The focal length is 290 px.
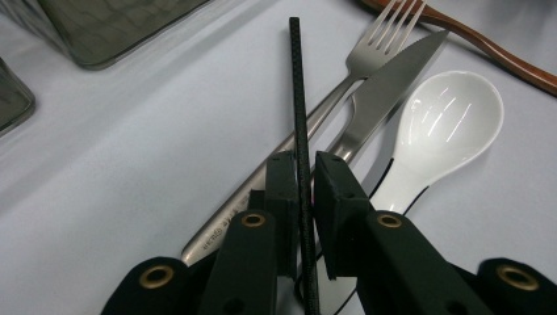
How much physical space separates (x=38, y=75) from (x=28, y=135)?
0.036m

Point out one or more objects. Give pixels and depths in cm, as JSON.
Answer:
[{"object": "steel fork", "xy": [367, 59], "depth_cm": 17.0}, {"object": "white table", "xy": [163, 131], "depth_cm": 13.1}]

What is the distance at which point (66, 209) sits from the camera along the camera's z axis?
4.27 inches

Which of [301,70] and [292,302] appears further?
[301,70]

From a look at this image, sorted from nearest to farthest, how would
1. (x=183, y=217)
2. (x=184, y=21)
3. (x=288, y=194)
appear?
(x=288, y=194) → (x=183, y=217) → (x=184, y=21)

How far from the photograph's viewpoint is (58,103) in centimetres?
13.2

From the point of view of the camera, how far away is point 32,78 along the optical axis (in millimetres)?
137

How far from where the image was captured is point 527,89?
0.177 metres

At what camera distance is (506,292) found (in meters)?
0.052

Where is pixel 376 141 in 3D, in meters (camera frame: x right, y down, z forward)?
(0.049, -0.008, 0.143)

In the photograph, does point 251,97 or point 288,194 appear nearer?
point 288,194

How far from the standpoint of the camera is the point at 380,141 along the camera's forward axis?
143 mm

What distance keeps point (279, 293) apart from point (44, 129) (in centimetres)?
12.2

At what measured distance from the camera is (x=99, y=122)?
0.424 feet

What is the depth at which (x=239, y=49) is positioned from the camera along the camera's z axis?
16.4 cm

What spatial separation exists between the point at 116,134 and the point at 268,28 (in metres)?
0.109

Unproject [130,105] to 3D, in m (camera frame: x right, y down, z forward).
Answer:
(-0.071, -0.025, 0.136)

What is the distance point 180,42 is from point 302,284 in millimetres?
143
